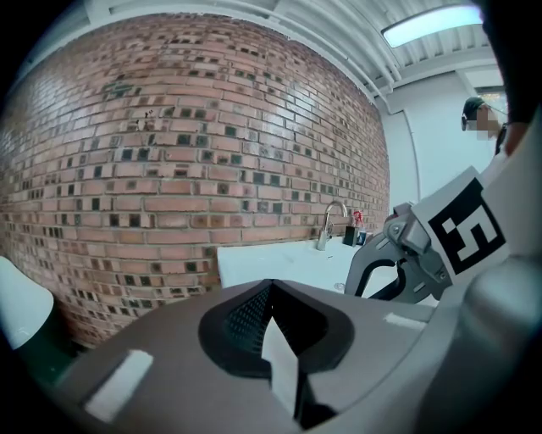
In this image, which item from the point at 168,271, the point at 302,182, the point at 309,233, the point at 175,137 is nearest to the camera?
the point at 175,137

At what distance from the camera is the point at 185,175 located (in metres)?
0.401

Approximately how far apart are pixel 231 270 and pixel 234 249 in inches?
4.67

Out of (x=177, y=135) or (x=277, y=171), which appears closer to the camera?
(x=177, y=135)

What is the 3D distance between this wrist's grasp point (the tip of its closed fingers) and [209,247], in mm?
437

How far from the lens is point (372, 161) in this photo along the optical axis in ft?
3.264

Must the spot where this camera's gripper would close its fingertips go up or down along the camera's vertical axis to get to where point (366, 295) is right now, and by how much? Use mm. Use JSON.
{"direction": "down", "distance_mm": 163}

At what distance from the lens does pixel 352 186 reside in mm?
841

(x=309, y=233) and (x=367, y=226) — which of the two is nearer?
(x=309, y=233)

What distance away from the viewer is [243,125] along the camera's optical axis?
18.61 inches

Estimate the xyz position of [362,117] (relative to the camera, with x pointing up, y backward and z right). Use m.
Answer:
(1.002, -0.926, 0.928)

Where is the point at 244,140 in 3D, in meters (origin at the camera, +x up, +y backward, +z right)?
(0.320, -0.482, -0.110)

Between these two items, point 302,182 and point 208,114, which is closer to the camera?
point 208,114

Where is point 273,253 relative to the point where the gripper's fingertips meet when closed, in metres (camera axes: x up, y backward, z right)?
(-0.103, -0.425, 0.006)

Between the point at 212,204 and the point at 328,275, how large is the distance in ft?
1.661

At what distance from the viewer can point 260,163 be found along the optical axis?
52.2 centimetres

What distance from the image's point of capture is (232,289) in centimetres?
8.4

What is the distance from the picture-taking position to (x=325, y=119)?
68.0 cm

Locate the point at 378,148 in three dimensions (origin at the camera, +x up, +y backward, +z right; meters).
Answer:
(0.774, -1.094, 1.231)

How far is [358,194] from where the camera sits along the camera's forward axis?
2.910ft

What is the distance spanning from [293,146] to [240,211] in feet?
1.366

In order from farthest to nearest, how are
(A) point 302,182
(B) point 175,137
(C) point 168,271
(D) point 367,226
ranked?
(D) point 367,226 > (A) point 302,182 > (C) point 168,271 > (B) point 175,137

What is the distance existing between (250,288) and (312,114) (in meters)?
0.908

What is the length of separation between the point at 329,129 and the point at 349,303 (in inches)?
37.83

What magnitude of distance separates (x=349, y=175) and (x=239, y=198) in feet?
2.600

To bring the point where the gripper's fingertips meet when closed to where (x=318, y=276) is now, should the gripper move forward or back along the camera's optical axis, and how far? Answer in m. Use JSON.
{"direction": "forward", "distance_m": 0.305}

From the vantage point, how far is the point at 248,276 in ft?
1.219
